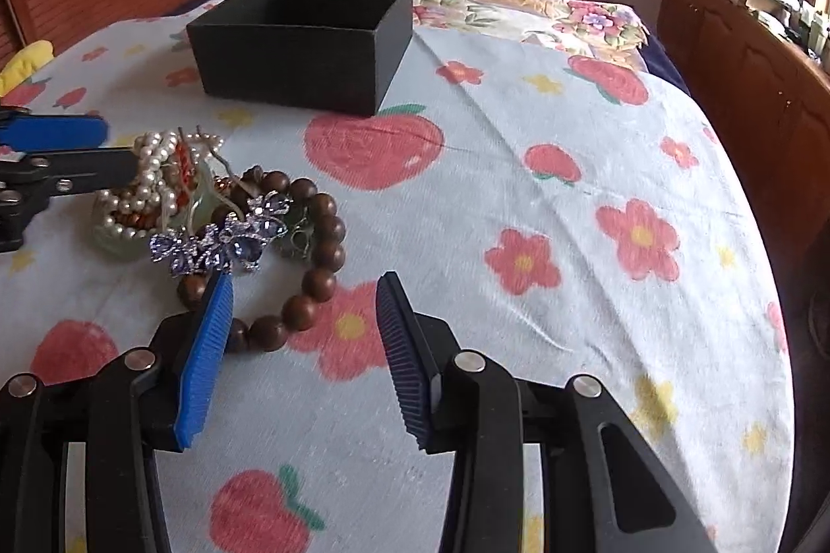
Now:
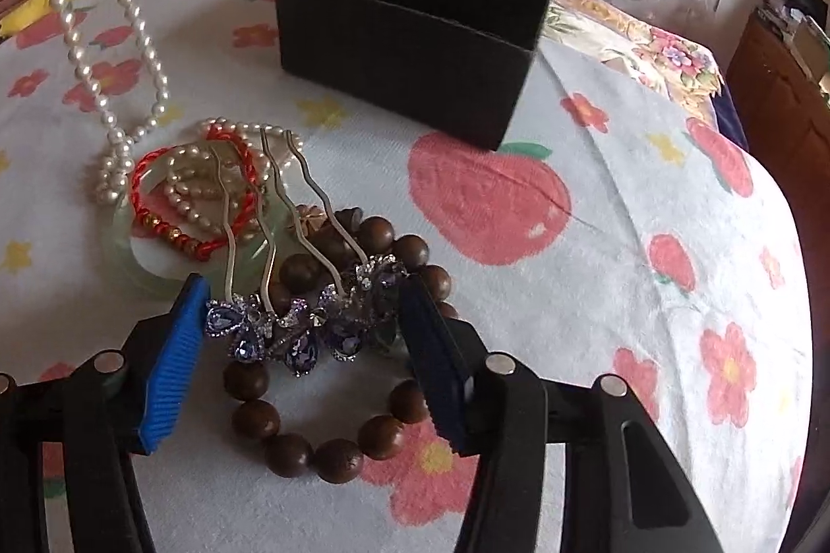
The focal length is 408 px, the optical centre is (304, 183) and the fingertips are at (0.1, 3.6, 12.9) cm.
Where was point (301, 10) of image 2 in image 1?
[208, 46]
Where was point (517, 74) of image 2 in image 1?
[369, 52]
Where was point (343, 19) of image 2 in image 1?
[236, 46]
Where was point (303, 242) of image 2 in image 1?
[220, 198]
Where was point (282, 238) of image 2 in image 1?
[208, 201]
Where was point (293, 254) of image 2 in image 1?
[215, 208]
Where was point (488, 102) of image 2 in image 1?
[355, 79]
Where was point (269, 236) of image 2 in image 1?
[198, 201]
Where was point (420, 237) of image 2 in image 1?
[309, 179]
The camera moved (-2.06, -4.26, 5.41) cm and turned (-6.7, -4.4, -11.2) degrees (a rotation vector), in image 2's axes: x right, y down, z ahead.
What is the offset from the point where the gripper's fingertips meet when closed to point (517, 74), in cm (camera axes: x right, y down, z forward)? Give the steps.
In image 1: (369, 52)
Lens distortion: too large to triangulate
Estimated depth ≈ 14.5 cm
Right of the camera ≈ 8.7 cm
Down from the camera ≈ -4.4 cm
Offset = (right, down, depth) - fingertips = (8.7, -4.4, 14.5) - (0.1, 3.6, 12.9) = (8.6, -8.0, 1.6) cm
Between the fingers? no
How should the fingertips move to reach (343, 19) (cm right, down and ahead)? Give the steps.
In image 1: (236, 46)
Lens distortion: too large to triangulate
Estimated depth ≈ 17.8 cm
Right of the camera ≈ 1.8 cm
Down from the camera ≈ -7.6 cm
Offset = (right, down, depth) - fingertips = (1.8, -7.6, 17.8) - (0.1, 3.6, 12.9) = (1.7, -11.2, 4.9) cm
Between the fingers? no
